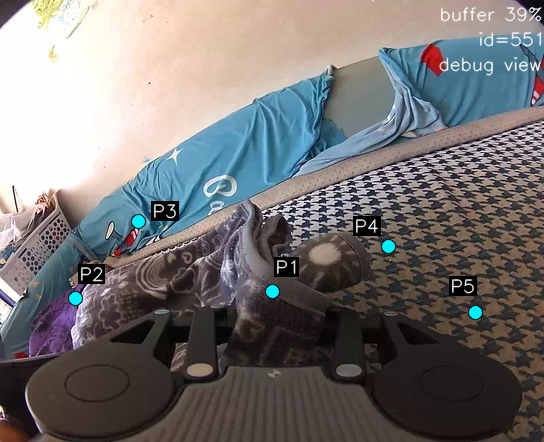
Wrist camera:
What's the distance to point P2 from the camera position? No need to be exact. 17 inches.
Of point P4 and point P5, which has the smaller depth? Point P5.
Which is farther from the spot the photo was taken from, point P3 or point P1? Point P3.
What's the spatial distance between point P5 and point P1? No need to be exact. 7 inches.
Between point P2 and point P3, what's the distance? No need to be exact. 10 inches.
